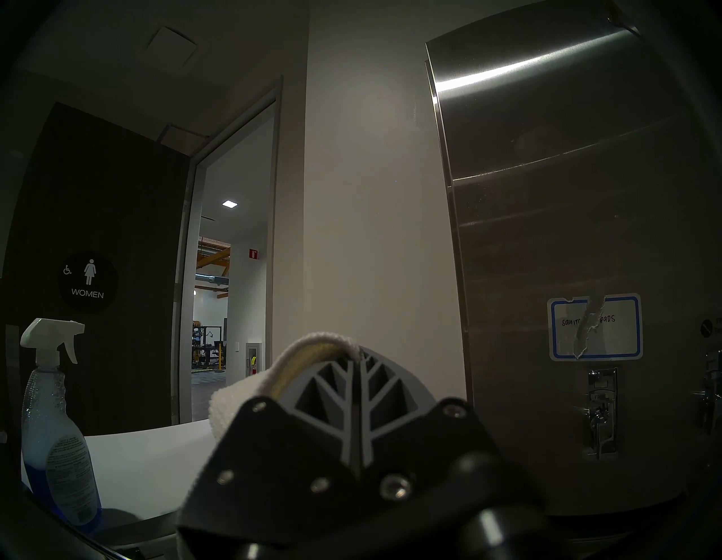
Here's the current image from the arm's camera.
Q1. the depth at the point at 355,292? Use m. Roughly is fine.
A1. 0.44 m

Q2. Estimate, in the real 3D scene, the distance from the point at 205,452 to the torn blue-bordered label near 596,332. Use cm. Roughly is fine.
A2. 70 cm

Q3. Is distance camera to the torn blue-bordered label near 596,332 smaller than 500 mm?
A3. yes

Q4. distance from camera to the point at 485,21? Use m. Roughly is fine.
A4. 0.31 m

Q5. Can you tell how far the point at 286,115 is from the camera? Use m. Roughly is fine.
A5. 1.11 m

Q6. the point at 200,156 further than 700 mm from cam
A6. yes

